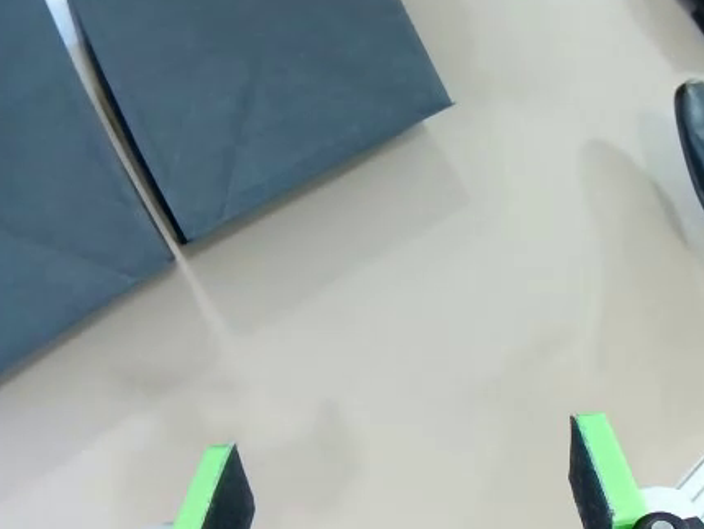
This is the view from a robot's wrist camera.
**Question:** Is pixel <126, 357> set back farther from the camera than pixel <424, 35>?
**Answer:** No.

**Question:** Farther one, pixel <465, 439> or pixel <58, 202>? Reply in plain English.
**Answer:** Depth comparison of pixel <465, 439> and pixel <58, 202>: the farther is pixel <465, 439>.

**Question:** Please tell me the depth of pixel <467, 20> as seen from the camera. Reply in plain English.
**Answer:** From the viewpoint of this photo, pixel <467, 20> is 51.7 centimetres away.

**Question:** What distance is pixel <342, 25> from the camera at? Reply in plain English.
**Answer:** Pixel <342, 25> appears at a camera distance of 39.5 centimetres.

**Question:** Please tell me the depth of pixel <118, 495> as seen from the camera. Reply in plain English.
**Answer:** The camera is separated from pixel <118, 495> by 37.7 centimetres.

